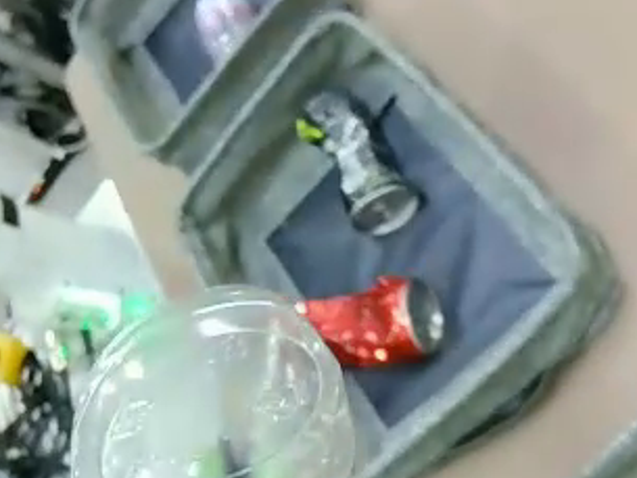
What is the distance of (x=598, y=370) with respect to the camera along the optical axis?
1.469ft

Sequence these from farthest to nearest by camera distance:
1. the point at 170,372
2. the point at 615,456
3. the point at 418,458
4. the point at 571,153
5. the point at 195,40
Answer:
the point at 195,40 > the point at 571,153 > the point at 418,458 > the point at 615,456 > the point at 170,372

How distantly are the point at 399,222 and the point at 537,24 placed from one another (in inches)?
7.21

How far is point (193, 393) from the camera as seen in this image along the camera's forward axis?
109 millimetres

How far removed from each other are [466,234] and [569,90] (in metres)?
0.126

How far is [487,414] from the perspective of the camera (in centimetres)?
45.1

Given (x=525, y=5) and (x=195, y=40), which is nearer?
(x=525, y=5)

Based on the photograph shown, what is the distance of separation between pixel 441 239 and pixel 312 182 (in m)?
0.133

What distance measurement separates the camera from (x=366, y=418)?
53.0cm

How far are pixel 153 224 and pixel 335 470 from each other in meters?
0.661

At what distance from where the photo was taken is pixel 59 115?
108.21 inches

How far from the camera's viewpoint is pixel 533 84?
532 millimetres

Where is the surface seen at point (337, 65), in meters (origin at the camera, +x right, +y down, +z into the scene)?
(0.016, -0.134, 0.581)

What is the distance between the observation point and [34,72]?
2.439m

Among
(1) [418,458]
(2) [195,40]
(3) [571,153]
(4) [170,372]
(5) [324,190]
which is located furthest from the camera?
(2) [195,40]

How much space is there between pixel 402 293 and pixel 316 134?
6.31 inches

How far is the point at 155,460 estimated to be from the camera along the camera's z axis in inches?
4.08

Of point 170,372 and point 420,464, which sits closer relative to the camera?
point 170,372

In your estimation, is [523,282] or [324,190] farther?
[324,190]

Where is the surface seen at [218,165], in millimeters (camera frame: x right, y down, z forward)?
(-78, -58, 600)

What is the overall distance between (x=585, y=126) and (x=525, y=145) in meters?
0.046

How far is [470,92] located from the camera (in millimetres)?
563

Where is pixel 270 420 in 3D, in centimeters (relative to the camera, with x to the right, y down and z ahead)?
(-0.7, 2.6, 10.6)
